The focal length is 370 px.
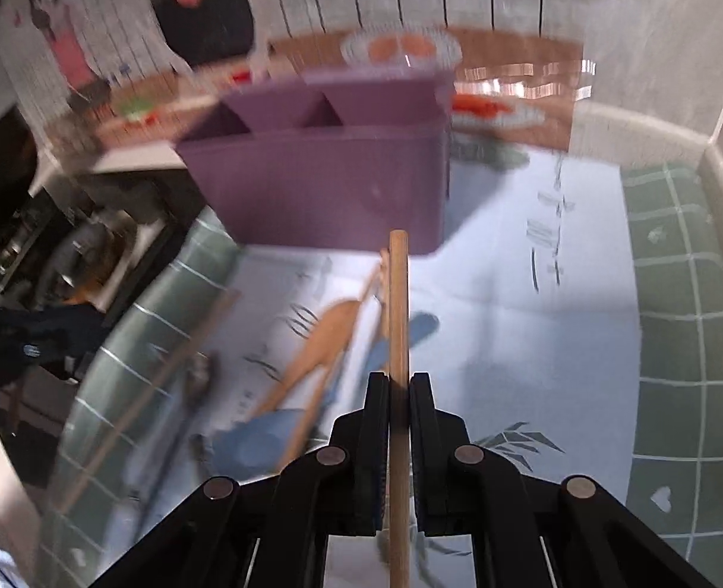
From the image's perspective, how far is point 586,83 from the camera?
0.233m

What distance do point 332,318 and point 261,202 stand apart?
9.6 cm

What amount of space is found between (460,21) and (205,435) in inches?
14.62

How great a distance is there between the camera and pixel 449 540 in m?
0.151

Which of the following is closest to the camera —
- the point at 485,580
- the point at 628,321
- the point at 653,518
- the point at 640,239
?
the point at 485,580

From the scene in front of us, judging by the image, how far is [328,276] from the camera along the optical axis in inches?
10.32

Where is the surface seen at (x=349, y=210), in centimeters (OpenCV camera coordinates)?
(-0.8, -5.4, 23.2)

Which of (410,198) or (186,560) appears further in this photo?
(410,198)

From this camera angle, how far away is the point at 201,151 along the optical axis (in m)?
0.214

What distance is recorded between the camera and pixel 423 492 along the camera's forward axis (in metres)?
0.072

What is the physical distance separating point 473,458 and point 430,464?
1.0 cm

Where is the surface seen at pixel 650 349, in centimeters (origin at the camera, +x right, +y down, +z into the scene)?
(17.9, 3.6, 17.4)

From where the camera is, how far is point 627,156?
0.834ft

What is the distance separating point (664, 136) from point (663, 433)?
260 mm

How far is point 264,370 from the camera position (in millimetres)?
230

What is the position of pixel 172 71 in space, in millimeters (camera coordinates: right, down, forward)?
(-271, -303, 388)

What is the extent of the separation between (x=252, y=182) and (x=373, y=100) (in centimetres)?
10.2

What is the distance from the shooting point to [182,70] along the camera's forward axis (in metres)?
0.383

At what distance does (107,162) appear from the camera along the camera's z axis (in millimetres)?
537

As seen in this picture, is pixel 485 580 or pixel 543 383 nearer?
pixel 485 580

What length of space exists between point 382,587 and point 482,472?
131 millimetres

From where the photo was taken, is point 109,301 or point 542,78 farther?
point 109,301

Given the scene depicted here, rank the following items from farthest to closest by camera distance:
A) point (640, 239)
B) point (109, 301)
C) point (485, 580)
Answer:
point (109, 301) → point (640, 239) → point (485, 580)
